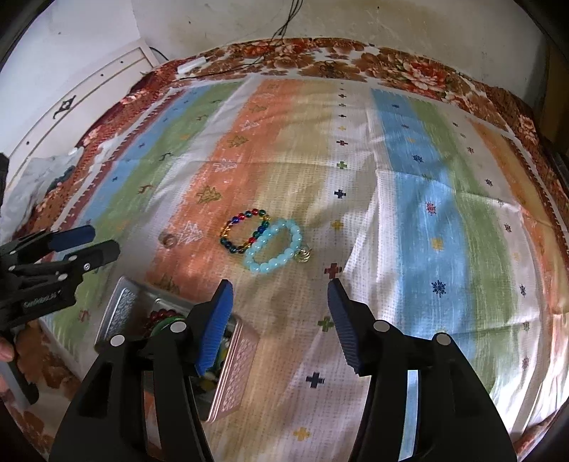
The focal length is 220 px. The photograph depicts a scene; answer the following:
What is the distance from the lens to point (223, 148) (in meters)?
0.374

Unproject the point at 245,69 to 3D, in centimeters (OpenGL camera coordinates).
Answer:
(-14.0, 59.9, -63.1)

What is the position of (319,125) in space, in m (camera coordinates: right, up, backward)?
(0.069, 0.206, -0.383)

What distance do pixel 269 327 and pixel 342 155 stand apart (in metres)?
0.274

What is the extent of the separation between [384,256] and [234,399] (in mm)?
216

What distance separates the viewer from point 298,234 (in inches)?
10.24

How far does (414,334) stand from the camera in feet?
0.599

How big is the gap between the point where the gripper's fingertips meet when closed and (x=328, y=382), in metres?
0.110

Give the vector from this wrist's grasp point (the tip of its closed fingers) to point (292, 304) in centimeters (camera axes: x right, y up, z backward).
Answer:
(0.7, -3.6, -8.6)

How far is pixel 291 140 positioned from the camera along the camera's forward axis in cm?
36.3

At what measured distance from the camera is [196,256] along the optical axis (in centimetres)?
25.5

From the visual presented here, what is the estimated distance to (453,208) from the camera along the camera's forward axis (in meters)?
0.260

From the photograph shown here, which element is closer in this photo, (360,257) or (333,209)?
(360,257)

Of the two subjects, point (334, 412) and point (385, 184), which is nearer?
point (334, 412)

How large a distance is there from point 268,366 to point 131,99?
1073 mm

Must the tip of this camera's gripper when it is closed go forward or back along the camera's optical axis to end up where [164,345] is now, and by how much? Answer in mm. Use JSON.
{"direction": "back", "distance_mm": 66}

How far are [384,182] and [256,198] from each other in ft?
0.613

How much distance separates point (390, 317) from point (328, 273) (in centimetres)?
8.4

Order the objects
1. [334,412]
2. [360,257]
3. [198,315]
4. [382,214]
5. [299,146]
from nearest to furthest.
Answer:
1. [198,315]
2. [334,412]
3. [360,257]
4. [382,214]
5. [299,146]

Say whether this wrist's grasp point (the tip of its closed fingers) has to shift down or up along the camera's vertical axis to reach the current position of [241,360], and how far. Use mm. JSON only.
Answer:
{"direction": "down", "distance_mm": 66}

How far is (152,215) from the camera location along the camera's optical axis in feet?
0.970

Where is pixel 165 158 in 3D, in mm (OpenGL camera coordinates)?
(-238, 149, -373)

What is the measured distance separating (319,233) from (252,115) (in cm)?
33.1

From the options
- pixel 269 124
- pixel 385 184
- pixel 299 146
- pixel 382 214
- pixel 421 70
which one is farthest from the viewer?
pixel 421 70

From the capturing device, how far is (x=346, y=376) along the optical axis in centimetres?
16.1

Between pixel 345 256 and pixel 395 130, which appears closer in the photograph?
pixel 345 256

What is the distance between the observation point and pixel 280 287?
0.228m
